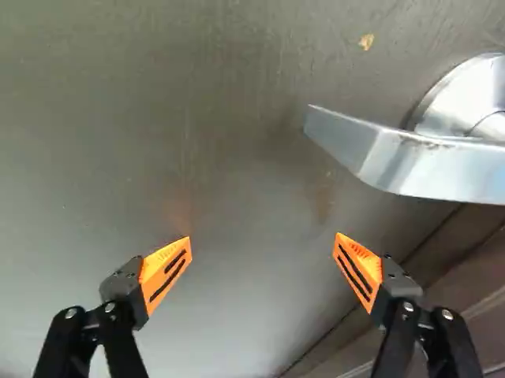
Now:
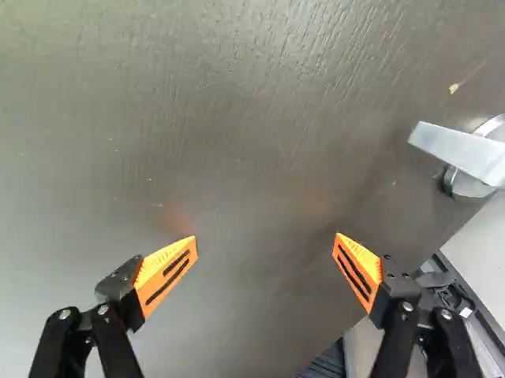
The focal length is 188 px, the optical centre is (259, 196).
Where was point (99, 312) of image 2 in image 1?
on the gripper
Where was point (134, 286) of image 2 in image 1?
moved
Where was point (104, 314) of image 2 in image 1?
on the gripper
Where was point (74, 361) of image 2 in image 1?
on the gripper
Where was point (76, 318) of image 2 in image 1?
on the gripper
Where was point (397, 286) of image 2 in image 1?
on the gripper
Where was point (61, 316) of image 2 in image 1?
on the gripper
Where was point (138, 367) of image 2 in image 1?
on the gripper
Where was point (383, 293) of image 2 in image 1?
on the gripper
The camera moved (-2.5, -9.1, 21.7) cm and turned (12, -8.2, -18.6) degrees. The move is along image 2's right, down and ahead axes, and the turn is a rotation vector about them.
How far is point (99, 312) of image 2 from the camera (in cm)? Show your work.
Same point in image 1: it moves with the camera, so can't triangulate
Depth by eye ≈ 9.7 cm
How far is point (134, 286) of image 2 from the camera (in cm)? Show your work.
Same point in image 1: it moved, so can't triangulate
Depth by eye ≈ 11.2 cm
